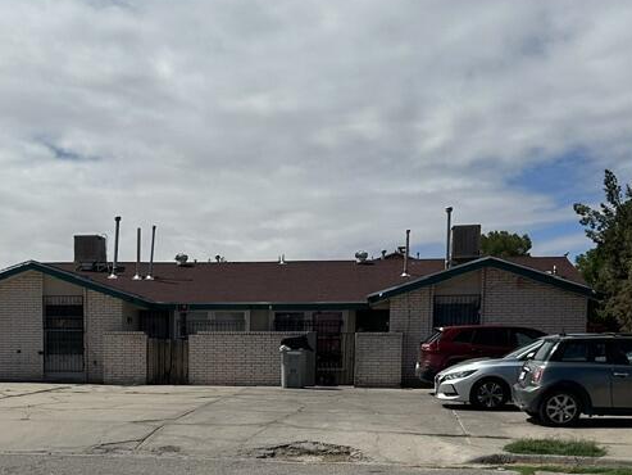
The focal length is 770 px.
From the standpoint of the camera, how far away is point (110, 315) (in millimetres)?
24182

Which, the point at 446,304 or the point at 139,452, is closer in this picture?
the point at 139,452

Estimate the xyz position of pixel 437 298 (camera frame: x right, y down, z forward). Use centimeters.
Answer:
(368, 184, 2318)

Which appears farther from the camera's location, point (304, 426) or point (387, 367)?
point (387, 367)

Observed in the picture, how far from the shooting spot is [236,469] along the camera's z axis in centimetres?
975

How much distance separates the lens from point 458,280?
75.7 ft

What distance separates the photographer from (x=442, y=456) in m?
10.7

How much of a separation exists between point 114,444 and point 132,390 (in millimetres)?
9223

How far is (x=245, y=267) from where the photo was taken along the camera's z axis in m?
29.6

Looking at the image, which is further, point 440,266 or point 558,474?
point 440,266

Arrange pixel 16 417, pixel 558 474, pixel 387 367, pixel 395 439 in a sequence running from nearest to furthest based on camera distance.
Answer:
1. pixel 558 474
2. pixel 395 439
3. pixel 16 417
4. pixel 387 367

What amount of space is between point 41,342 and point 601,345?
17.8 m

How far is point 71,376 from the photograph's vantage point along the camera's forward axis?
79.6ft

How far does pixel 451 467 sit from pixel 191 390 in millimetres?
11653

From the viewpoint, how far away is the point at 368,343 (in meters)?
22.6

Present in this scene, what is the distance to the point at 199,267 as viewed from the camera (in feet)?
99.0

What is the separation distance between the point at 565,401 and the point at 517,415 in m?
1.92

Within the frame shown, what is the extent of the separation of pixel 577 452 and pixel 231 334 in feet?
46.9

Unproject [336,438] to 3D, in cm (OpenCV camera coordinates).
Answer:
(32, 310, 1190)

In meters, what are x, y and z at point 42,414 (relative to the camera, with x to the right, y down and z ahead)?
(-5.23, 3.38, 14.75)

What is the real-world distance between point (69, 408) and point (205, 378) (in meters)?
7.84

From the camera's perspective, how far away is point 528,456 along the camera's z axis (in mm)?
10257

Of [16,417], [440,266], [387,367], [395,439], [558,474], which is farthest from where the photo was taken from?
[440,266]
